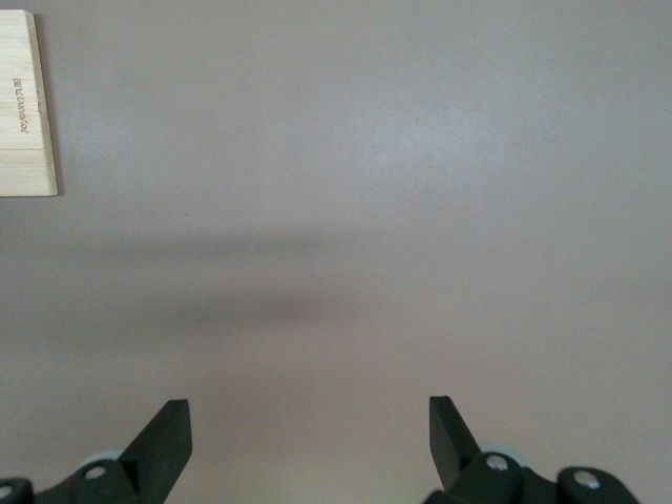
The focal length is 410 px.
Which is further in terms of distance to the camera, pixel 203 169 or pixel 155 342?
pixel 155 342

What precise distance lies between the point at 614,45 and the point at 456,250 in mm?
331

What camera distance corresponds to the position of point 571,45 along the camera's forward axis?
0.52 metres

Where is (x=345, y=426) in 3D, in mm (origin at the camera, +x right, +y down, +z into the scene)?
(12, 269, 629)

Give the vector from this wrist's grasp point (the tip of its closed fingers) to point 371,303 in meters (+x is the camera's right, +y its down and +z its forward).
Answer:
(0.058, 0.013, 0.429)

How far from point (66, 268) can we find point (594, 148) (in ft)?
2.52

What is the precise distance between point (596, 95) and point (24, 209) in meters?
0.81

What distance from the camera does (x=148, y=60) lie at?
541mm

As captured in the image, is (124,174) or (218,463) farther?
(218,463)

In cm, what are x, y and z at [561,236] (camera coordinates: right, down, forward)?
(31.3, -2.4, 56.7)

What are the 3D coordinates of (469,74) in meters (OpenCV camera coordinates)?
(0.173, -0.237, 0.532)

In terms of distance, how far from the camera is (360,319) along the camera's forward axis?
0.60 m

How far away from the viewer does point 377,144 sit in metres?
0.55

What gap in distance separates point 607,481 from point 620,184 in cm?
58.2

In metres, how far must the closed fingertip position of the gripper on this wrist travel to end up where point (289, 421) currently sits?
0.51

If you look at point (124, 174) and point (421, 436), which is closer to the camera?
point (124, 174)

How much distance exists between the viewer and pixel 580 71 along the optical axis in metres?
0.53

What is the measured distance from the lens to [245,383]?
62.1 centimetres

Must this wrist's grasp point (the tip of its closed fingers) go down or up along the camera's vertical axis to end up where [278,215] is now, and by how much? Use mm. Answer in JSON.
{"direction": "up", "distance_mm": 113}

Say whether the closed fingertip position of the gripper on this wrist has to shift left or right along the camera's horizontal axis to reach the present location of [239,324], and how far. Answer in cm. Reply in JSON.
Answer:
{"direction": "left", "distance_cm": 13.6}

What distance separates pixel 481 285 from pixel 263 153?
36.0 cm

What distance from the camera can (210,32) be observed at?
0.53 m

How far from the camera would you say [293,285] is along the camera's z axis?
1.938 ft

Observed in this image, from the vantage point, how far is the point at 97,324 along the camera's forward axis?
2.001ft

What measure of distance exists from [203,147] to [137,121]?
9.7cm
